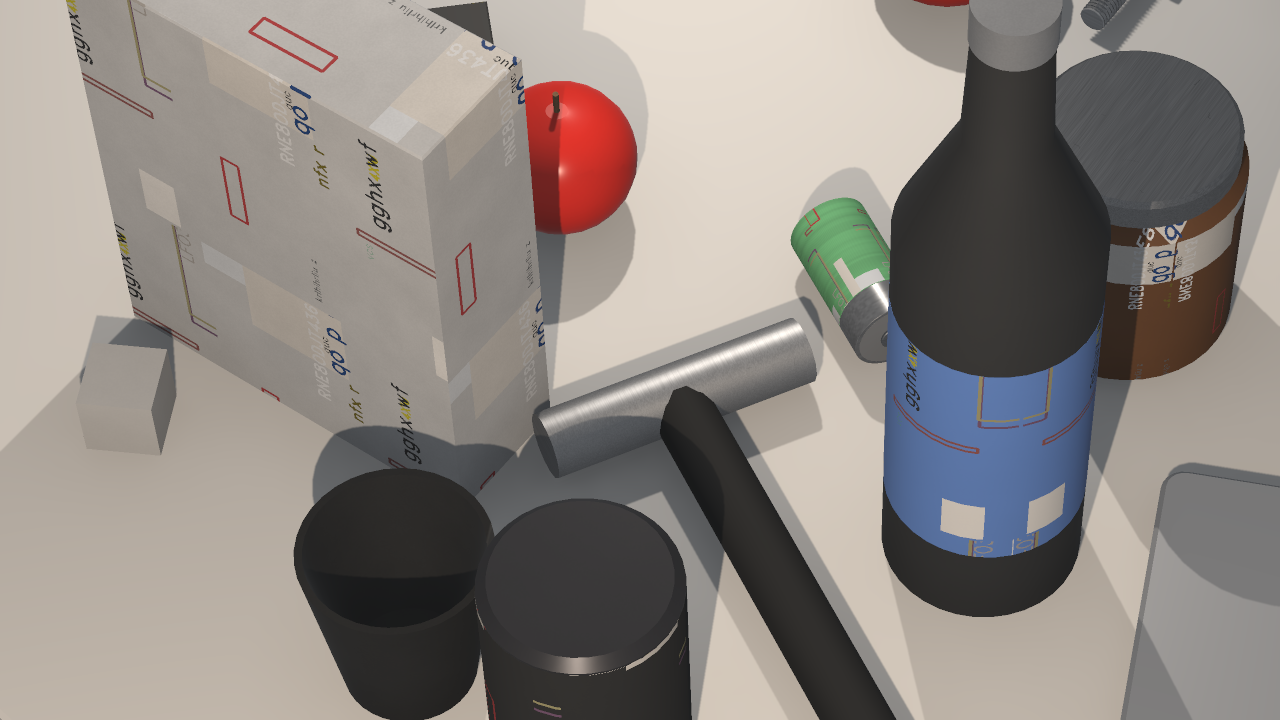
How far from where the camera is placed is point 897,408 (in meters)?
1.415

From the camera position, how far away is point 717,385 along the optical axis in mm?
1524

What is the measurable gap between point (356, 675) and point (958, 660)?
0.740 ft

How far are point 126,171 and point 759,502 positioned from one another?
0.893 ft

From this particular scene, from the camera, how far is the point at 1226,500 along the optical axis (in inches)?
58.97

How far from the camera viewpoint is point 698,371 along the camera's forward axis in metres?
1.525

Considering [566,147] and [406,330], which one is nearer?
[406,330]

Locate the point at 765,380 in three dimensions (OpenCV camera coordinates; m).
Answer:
(0.049, 0.008, 1.530)

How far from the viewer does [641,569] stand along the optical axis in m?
1.368

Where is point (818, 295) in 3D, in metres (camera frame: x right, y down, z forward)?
(0.072, -0.026, 1.579)

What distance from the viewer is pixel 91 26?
1.436 m

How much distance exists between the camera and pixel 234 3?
4.593 feet

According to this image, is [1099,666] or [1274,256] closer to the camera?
[1099,666]

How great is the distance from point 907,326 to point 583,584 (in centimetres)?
14.4

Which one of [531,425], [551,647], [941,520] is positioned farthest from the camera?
[531,425]

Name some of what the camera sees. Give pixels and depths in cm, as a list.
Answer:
- box (330, 212): 142.0 cm
- bottle (994, 335): 134.5 cm

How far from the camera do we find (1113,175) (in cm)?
147.1

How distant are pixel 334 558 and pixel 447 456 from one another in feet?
0.233
